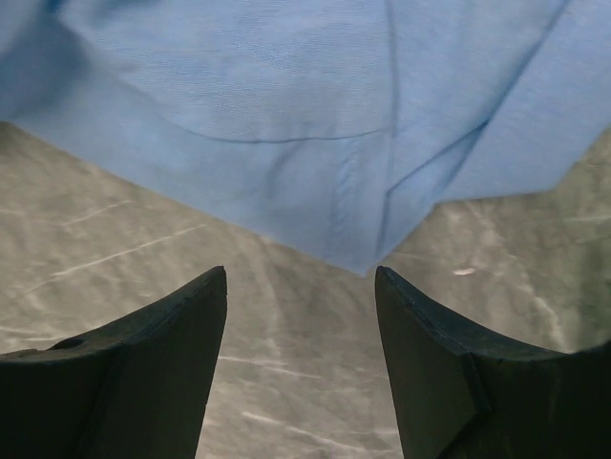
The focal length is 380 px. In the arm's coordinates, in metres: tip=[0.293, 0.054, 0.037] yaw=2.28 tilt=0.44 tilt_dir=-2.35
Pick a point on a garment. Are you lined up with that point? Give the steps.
Garment: at (315, 123)
Spot straight below the gripper: (303, 245)
Offset right in the image ≈ 0.006 m
Offset up in the image ≈ 0.057 m
Image right, in the arm's axes = (cos(yaw), sin(yaw)) = (cos(2.28), sin(2.28)) = (-0.651, 0.759)
Image up, in the arm's axes = (-sin(yaw), cos(yaw)) = (-0.759, -0.651)
Move = offset right * image right + offset up * image up = 0.006 * (-0.651, 0.759) + 0.057 * (-0.759, -0.651) = (-0.047, -0.033) m
New position = tip + move = (0.293, 0.054) + (-0.047, -0.033) = (0.246, 0.021) m
Length of the move = sqrt((-0.047)^2 + (-0.033)^2) = 0.057 m
Lined up (within 0.02 m)? 0.057 >= 0.02, so no
